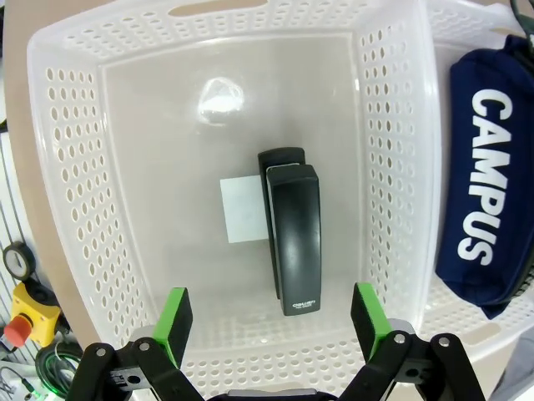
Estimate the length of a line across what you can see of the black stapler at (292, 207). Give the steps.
Physical size: about 11.8 cm
Endpoints: (285, 148), (307, 312)
Apparent size = sqrt((307 - 285)^2 + (312 - 148)^2) = 165 px
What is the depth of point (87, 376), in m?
0.074
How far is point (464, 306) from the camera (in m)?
0.270
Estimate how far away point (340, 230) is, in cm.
23.6
